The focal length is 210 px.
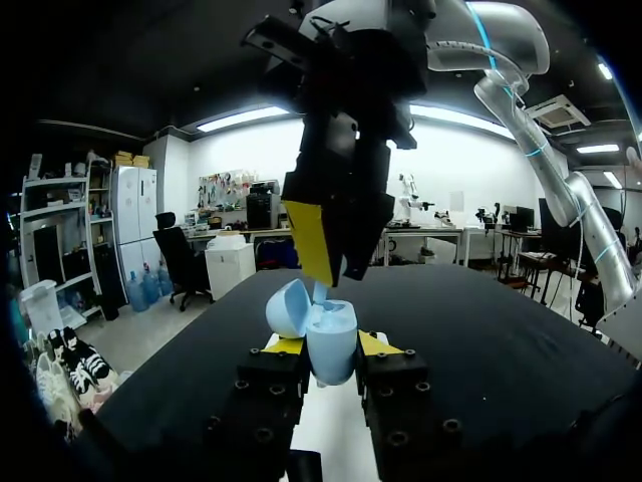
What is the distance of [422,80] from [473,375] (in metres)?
0.28

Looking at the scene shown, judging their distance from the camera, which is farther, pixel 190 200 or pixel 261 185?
pixel 190 200

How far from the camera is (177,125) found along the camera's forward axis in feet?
7.65

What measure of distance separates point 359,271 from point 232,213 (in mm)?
3439

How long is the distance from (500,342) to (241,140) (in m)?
3.79

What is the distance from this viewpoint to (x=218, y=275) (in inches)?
80.07

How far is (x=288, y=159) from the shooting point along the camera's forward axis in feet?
9.62

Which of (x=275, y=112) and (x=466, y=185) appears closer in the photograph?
(x=275, y=112)

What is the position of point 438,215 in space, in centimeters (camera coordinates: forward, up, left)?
(231.8, 45.2, -124.5)

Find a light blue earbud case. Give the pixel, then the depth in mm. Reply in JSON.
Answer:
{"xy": [328, 340], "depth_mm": 88}

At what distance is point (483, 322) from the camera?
276mm

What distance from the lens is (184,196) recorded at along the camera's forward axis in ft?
9.73

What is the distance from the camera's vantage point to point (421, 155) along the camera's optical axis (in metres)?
2.80

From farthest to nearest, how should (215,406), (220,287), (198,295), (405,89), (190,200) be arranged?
1. (190,200)
2. (198,295)
3. (220,287)
4. (215,406)
5. (405,89)

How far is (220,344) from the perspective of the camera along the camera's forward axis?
0.25m

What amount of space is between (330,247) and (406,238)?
315.2 cm

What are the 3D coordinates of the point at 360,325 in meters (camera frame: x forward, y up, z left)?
(0.317, -0.114, -0.039)

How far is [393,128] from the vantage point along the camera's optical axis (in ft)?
0.32
